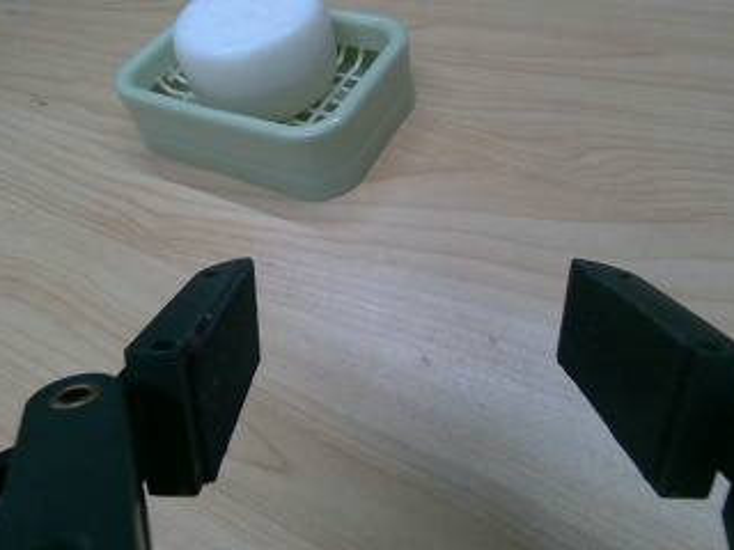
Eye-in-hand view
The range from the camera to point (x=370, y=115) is 0.199 m.
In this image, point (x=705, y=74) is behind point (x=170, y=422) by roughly 0.148 m.
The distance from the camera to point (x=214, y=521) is 0.143 m.
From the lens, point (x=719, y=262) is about 0.165 m away.
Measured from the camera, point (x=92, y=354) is 0.181 m away.
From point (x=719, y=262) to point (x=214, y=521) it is 0.180 m.
